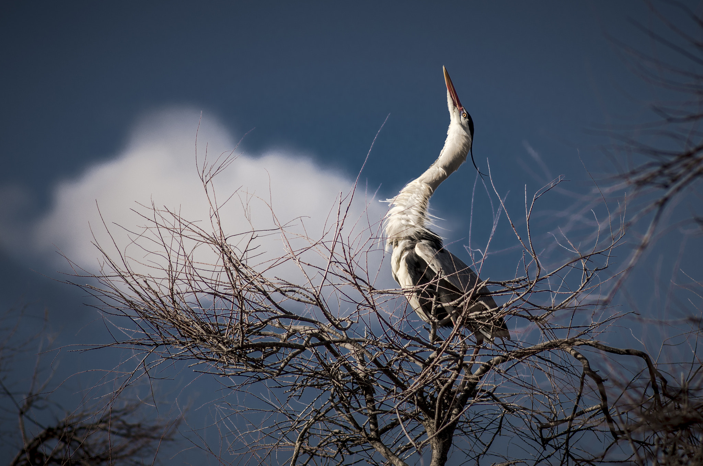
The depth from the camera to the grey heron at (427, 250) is 1.29 m.
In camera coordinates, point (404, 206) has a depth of 1.42 m.
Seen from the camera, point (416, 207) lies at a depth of 1.43 m.
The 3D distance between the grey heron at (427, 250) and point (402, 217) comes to 0.13 m.
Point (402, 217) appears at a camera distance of 1.37 m.
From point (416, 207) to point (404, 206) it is 0.04 m.
